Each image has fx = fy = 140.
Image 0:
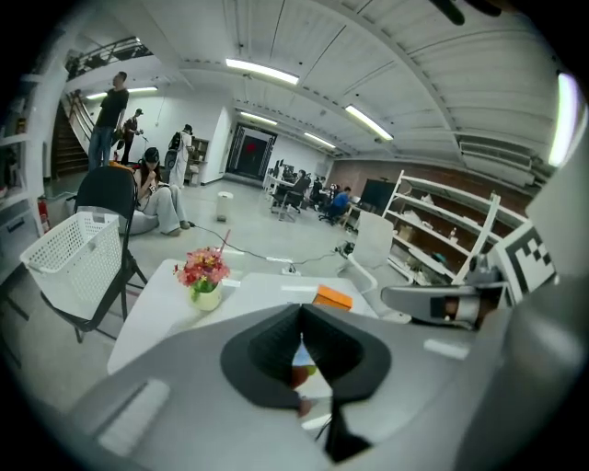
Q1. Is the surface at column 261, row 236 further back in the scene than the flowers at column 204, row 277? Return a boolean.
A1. True

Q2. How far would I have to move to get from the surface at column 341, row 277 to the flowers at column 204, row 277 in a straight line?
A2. 0.93 metres

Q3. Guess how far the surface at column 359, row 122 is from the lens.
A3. 2.55 metres

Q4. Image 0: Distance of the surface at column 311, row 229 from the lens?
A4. 2.95 metres

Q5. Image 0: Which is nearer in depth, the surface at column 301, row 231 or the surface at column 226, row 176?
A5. The surface at column 301, row 231

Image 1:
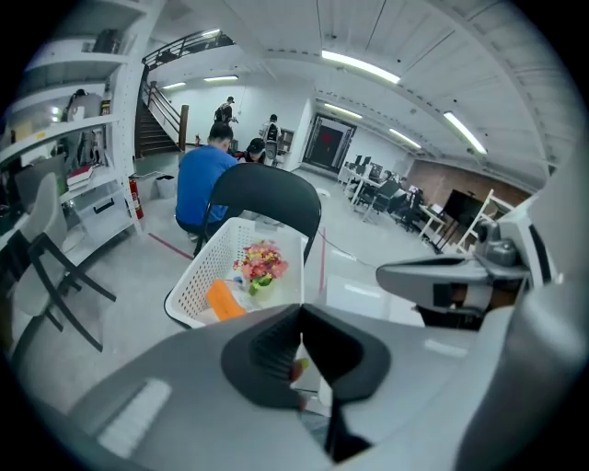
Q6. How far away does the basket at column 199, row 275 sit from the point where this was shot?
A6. 0.29 metres

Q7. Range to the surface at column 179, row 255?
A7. 0.90 metres

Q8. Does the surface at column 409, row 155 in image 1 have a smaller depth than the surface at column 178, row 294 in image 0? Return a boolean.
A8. False

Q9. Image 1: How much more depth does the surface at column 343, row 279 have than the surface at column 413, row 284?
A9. 0.52 metres

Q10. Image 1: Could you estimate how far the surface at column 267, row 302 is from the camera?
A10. 0.45 metres

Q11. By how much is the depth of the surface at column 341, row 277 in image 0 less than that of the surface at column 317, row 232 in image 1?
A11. 0.77 metres

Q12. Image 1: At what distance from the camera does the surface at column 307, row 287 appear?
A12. 1.05 metres

